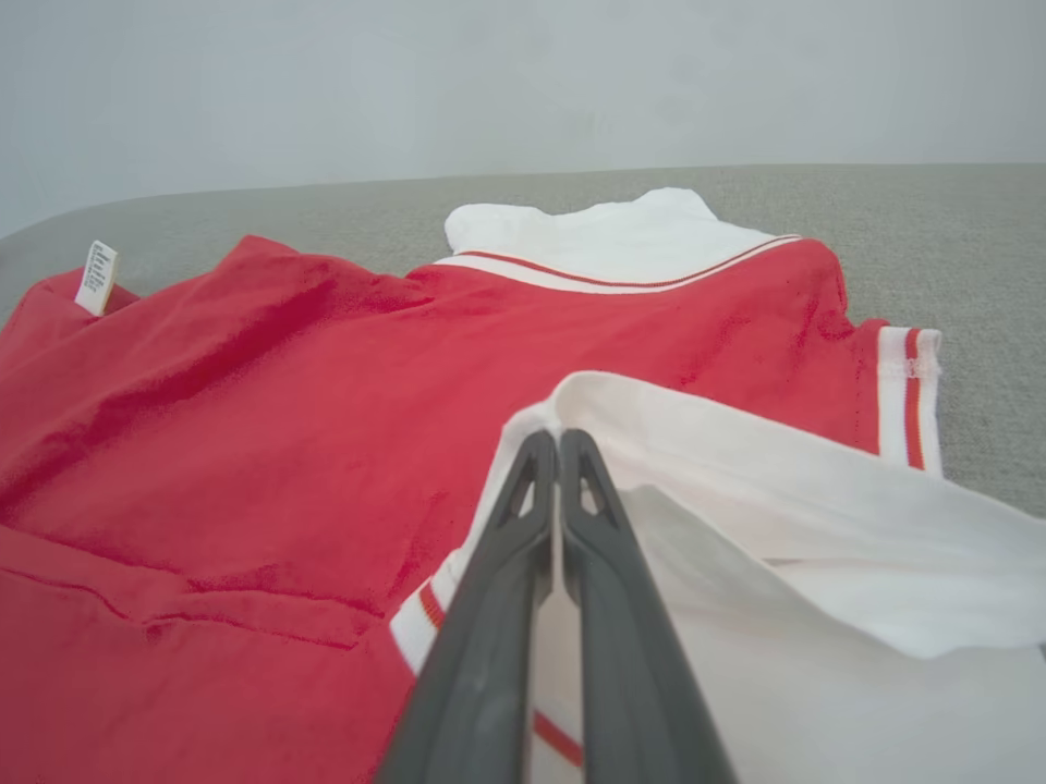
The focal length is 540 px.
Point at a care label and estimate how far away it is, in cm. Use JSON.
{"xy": [99, 270], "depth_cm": 23.9}
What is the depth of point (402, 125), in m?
0.535
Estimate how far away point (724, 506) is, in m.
0.143
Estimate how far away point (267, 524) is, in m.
0.157
